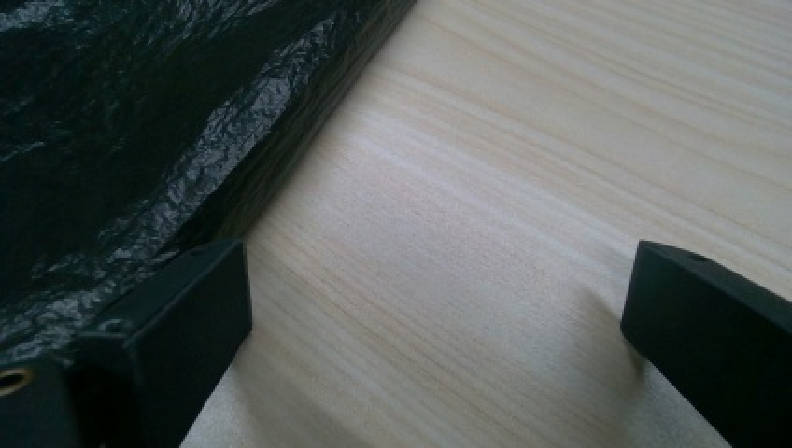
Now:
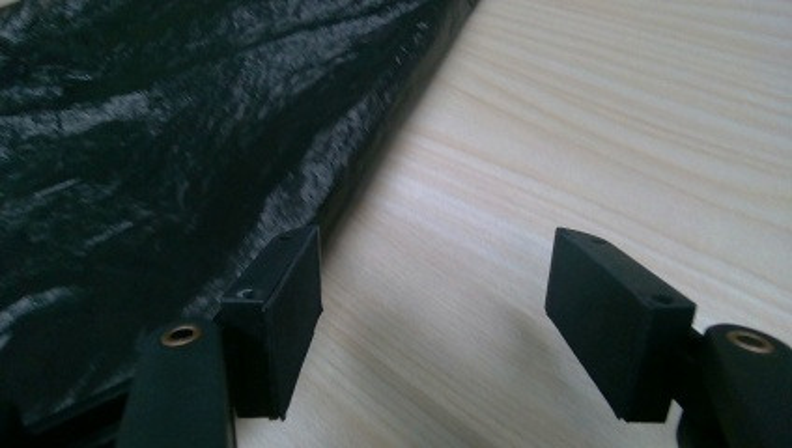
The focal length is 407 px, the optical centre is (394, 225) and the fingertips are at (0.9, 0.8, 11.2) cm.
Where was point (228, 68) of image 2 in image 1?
out of view
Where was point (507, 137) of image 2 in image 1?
[487, 75]
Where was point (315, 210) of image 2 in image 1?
[260, 142]
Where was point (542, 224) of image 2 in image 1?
[526, 168]
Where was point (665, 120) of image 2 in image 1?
[652, 68]
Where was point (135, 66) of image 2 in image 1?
out of view
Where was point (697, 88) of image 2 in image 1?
[684, 38]
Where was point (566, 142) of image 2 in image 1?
[551, 85]
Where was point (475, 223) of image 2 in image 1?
[453, 163]
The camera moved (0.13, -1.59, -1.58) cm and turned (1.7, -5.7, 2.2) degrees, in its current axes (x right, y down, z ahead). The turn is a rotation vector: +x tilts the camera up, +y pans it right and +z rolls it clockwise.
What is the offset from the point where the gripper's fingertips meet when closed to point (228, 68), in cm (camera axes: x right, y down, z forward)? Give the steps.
Same point in image 1: out of view, so can't triangulate
Depth by eye ≈ 18.6 cm
Right of the camera = (x − centre x) × depth ÷ focal length = (228 − 394) × 18.6 ÷ 407 = -7.6 cm
Down from the camera = (y − centre y) × depth ÷ focal length = (68 − 225) × 18.6 ÷ 407 = -7.2 cm
From the fingertips = (right, down, depth) − fingertips = (-7.6, -7.2, 18.6) − (0.9, 0.8, 11.2) = (-8.5, -8.0, 7.4) cm
Between the fingers? no
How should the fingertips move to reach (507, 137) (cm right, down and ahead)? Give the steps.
Same point in image 1: (487, 75)
Lens distortion: small
With the camera's turn undone = (487, 75) rotated by (-1.7, 5.7, -2.2) degrees = (524, 80)
Parallax in y = 80 − 137 = -57 px
Pixels from centre = 80 − 225 = -145 px
Depth = (focal length × move down − pixels from centre × move ahead) ÷ parallax = (407 × (-1.59) − (-145) × (-1.58)) ÷ (-57) = (-647.13 − 229.1) ÷ (-57) = -876.23 ÷ (-57) = 15.4 cm
Right of the camera = (x − centre x) × depth ÷ focal length = (507 − 394) × 15.4 ÷ 407 = 4.3 cm
Down from the camera = (y − centre y) × depth ÷ focal length = (137 − 225) × 15.4 ÷ 407 = -3.3 cm
From the fingertips = (right, down, depth) − fingertips = (4.3, -3.3, 15.4) − (0.9, 0.8, 11.2) = (3.4, -4.1, 4.2) cm
Between the fingers? no
